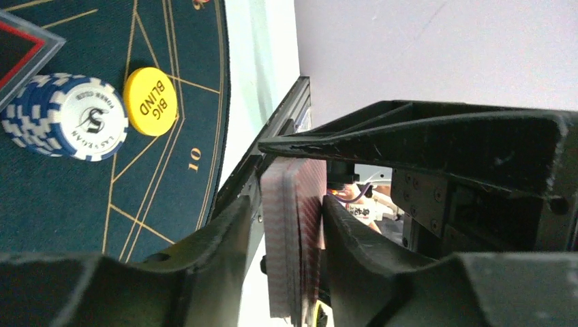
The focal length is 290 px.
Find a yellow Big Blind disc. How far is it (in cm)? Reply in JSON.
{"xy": [149, 95], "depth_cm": 21.2}
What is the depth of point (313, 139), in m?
0.136
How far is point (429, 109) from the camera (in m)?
0.133
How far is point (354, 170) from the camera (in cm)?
47.0
